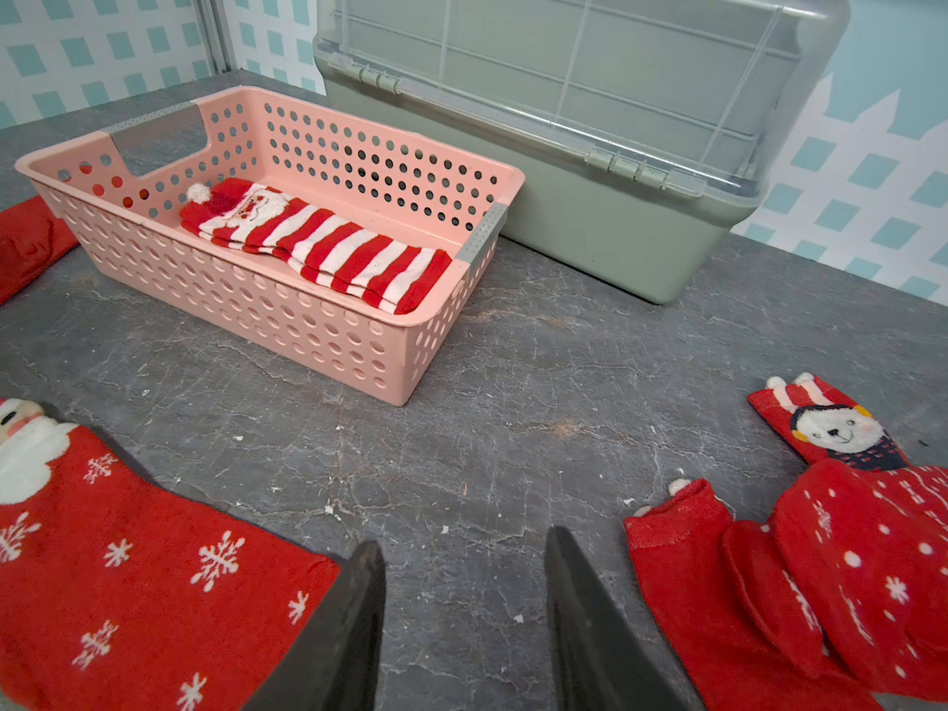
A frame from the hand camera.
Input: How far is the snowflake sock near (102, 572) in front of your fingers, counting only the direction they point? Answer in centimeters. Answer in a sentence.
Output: Counting only the direction the gripper points, the snowflake sock near (102, 572) is ahead of the jaw tips by 5.7cm.
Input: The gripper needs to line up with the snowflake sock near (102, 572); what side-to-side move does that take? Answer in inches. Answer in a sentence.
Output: The side-to-side move that centers the gripper on the snowflake sock near (102, 572) is 6.5in left.
